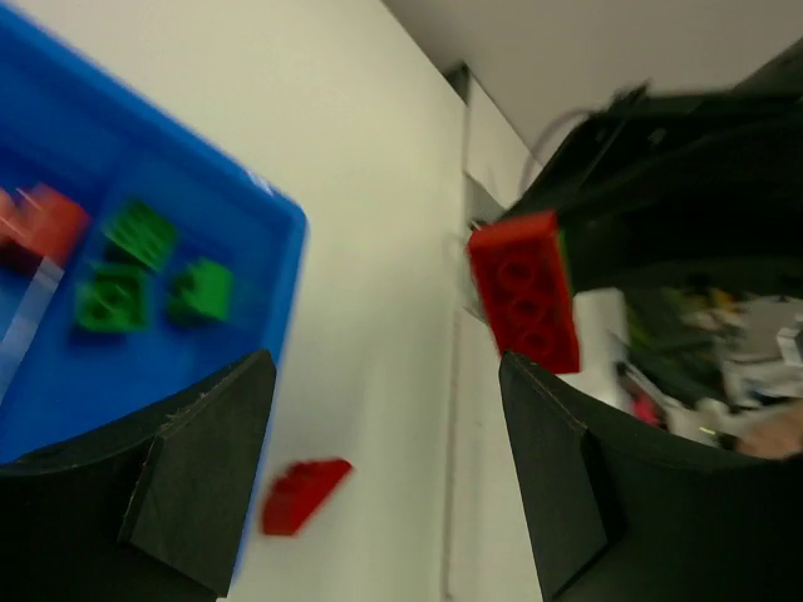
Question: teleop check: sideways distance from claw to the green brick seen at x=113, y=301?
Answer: The lateral shift required before the jaws line up with the green brick seen at x=113, y=301 is 144 mm to the left.

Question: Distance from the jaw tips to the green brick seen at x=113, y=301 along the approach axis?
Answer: Only counting the approach direction, the green brick seen at x=113, y=301 is forward of the fingertip plane by 82 mm.

